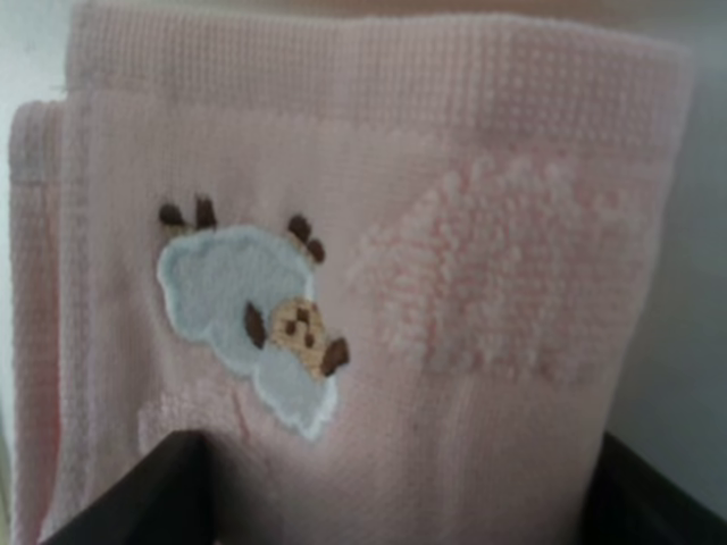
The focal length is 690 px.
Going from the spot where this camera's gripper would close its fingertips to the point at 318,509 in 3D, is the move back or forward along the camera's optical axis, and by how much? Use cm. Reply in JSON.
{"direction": "back", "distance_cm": 2.4}

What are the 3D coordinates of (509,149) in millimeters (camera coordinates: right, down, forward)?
(17, -15, 81)

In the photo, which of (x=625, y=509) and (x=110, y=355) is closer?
(x=625, y=509)

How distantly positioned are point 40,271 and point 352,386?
63 millimetres

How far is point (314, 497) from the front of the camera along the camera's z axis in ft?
0.317

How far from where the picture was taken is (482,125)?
80mm

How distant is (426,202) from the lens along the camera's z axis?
0.274 feet

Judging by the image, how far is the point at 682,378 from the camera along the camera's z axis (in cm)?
11.9

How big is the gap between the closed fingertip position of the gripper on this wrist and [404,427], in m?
0.033

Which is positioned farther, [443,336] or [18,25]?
[18,25]

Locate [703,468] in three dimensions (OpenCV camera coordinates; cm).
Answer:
(5.9, 3.4, 12.2)

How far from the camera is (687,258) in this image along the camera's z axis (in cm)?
11.2

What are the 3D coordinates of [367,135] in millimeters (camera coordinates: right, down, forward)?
(0, -18, 88)

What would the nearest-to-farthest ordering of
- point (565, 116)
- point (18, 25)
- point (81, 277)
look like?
point (565, 116), point (81, 277), point (18, 25)

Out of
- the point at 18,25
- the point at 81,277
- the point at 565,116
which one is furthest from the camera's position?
the point at 18,25

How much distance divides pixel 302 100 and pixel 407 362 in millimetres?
39

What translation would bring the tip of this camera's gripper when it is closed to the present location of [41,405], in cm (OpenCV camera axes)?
(-6.1, -0.6, 0.6)

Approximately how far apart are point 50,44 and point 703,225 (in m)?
0.147

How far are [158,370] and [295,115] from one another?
0.049 m

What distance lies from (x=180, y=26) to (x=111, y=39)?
0.040 ft

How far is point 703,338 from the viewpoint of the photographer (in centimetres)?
11.4

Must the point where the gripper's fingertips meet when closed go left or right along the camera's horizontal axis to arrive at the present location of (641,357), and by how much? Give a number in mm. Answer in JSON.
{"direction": "right", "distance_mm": 45}

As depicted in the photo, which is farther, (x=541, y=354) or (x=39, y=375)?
(x=39, y=375)

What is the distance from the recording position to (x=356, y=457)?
93 millimetres

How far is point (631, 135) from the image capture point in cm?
8.4

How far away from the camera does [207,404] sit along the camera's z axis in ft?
0.357

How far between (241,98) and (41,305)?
54 mm
